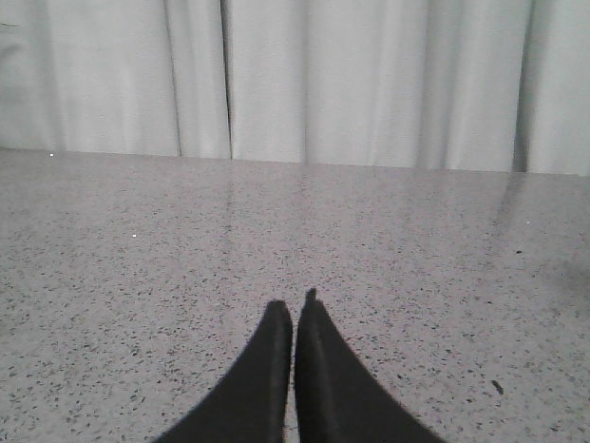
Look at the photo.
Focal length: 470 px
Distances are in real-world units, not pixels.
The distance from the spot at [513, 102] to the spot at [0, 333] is 0.638 m.
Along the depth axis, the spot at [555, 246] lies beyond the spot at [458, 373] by 0.163 m.
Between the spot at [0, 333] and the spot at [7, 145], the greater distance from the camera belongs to the spot at [7, 145].
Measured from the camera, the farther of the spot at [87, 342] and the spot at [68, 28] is the spot at [68, 28].
